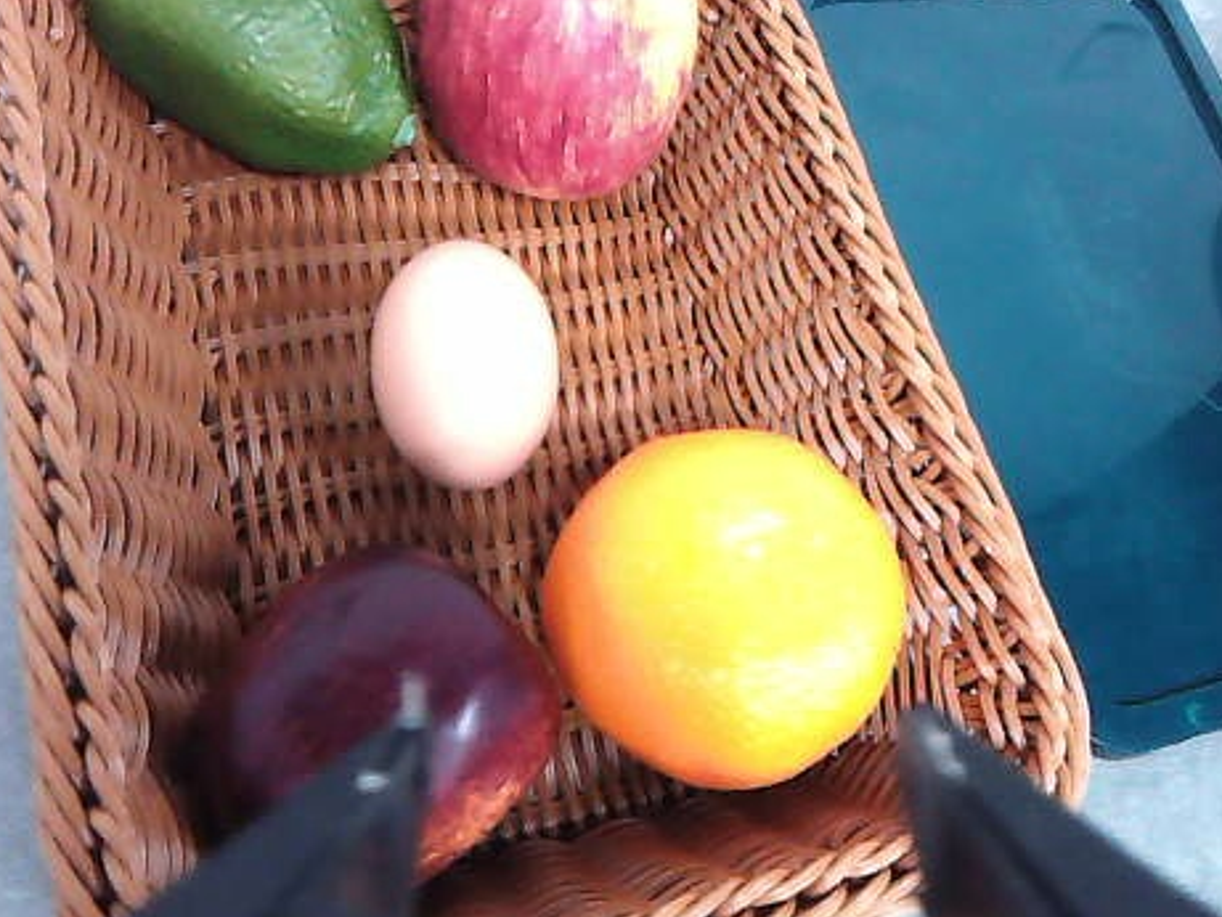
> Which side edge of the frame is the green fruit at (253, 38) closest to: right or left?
left
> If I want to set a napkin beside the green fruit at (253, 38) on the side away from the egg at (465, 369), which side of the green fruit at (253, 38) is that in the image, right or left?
left
